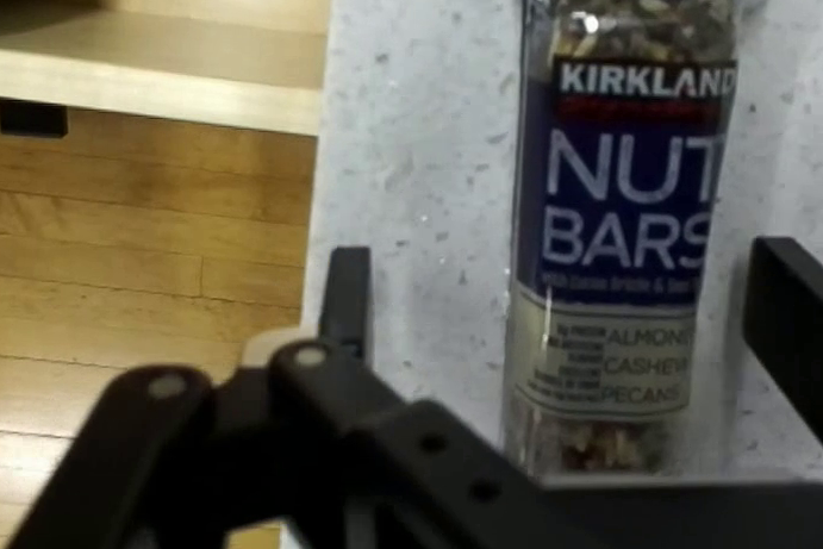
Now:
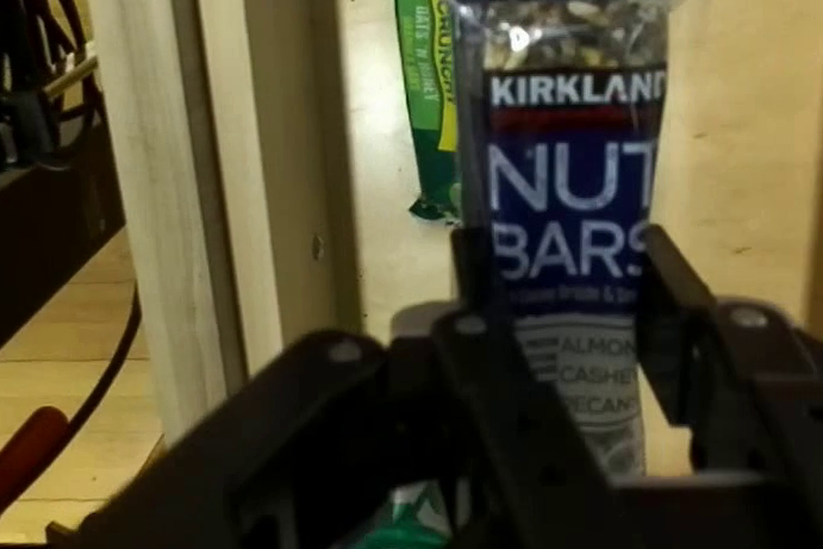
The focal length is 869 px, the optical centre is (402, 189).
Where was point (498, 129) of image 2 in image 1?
moved
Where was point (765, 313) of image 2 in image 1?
on the gripper
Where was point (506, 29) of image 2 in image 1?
moved
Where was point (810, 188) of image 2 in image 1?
out of view
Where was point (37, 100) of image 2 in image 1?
out of view
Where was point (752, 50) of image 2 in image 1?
out of view
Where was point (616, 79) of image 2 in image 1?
moved
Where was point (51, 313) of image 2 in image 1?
out of view
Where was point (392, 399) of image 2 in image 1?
on the gripper
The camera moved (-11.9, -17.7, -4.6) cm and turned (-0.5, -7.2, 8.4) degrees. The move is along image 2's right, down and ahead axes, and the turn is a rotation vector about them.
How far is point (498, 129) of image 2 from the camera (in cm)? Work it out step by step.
In image 1: it moved, so can't triangulate
Depth by eye ≈ 14.0 cm
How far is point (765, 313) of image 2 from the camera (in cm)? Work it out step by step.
In image 1: it moves with the camera, so can't triangulate
Depth by eye ≈ 12.7 cm
